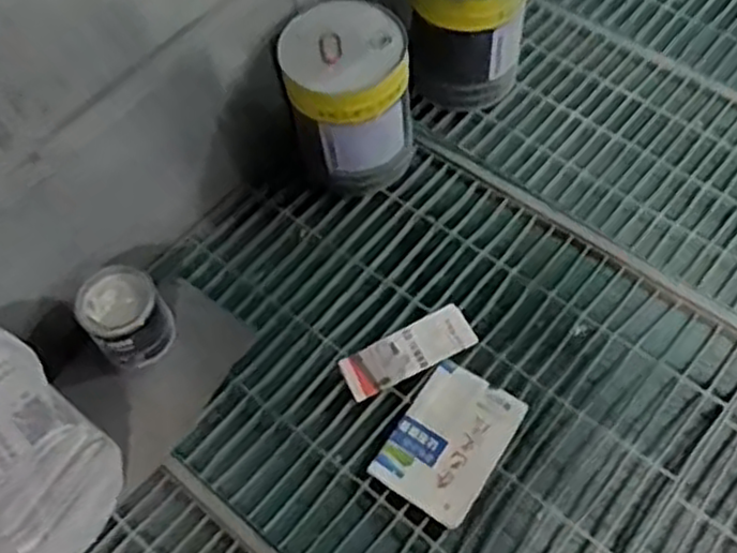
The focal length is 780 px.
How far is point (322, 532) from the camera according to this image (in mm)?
1433

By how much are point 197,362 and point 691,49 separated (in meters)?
1.418

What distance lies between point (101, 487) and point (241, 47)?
91.5 centimetres

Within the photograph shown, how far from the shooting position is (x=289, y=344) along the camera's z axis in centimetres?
166.7

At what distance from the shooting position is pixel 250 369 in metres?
1.628

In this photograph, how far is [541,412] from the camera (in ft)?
5.136

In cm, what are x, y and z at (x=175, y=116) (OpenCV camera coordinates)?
(-37.6, -31.1, 150.7)

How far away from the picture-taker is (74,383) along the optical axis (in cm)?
160.0

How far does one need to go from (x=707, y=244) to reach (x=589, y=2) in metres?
0.752

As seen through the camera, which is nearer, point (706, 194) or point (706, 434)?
point (706, 434)

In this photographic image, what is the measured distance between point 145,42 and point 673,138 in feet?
3.911

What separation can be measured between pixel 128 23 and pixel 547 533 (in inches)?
46.44

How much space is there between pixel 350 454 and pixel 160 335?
1.484 ft

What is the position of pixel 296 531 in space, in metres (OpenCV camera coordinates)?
(-0.134, 0.472, 1.438)

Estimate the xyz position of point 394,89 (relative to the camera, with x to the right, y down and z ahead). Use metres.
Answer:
(0.054, -0.382, 1.586)

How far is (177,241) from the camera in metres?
1.803

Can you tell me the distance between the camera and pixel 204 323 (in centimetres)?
168.1

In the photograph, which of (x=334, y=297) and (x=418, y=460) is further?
(x=334, y=297)

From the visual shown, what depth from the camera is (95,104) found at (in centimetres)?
135.4

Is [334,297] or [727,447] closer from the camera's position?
[727,447]

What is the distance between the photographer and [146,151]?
150.6 centimetres
